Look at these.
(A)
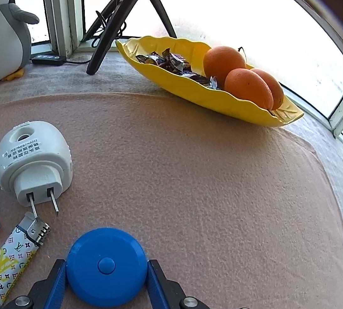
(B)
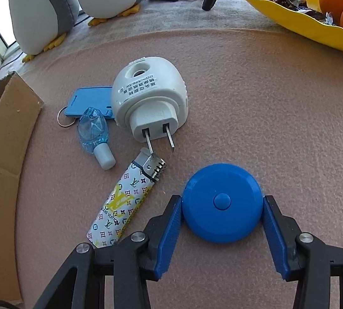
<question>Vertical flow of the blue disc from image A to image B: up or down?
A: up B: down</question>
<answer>A</answer>
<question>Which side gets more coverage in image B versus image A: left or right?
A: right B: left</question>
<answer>B</answer>
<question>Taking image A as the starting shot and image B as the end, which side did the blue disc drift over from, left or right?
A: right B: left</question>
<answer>B</answer>
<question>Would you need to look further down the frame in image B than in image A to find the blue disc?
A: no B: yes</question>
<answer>A</answer>
